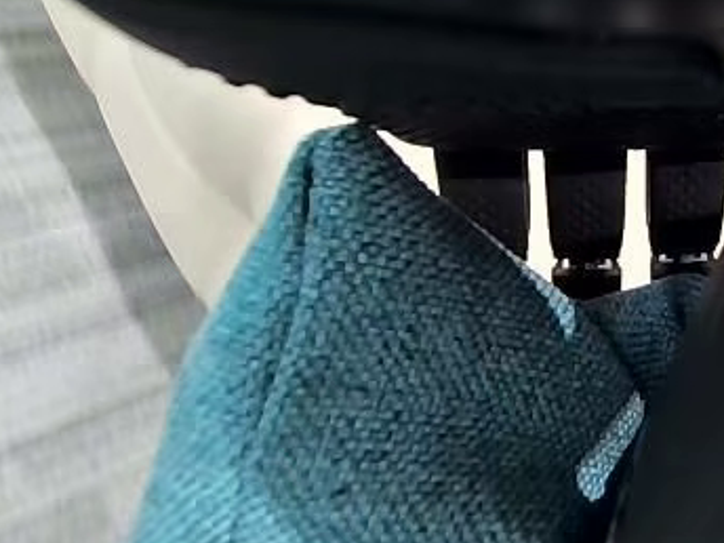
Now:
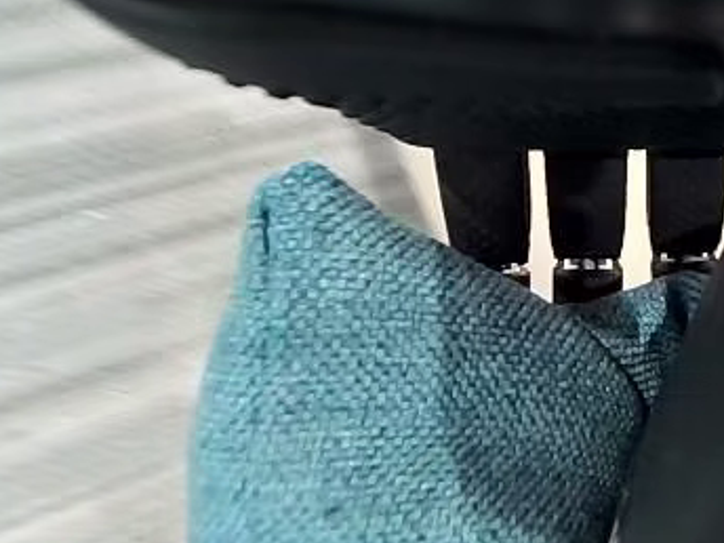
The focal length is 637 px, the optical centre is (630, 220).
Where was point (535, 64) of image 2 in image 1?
on the gripper
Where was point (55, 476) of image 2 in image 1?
out of view
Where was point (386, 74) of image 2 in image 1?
on the gripper
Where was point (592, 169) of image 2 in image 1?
on the gripper
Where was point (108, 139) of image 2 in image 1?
out of view
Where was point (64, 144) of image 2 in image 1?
out of view
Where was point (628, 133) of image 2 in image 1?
on the gripper
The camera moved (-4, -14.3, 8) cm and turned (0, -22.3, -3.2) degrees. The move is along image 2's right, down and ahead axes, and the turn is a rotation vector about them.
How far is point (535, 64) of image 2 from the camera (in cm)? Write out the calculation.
Match in image 1: it moves with the camera, so can't triangulate
Depth ≈ 6.6 cm
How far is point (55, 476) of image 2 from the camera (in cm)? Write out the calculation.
Match in image 1: out of view, so can't triangulate
Depth ≈ 47.9 cm
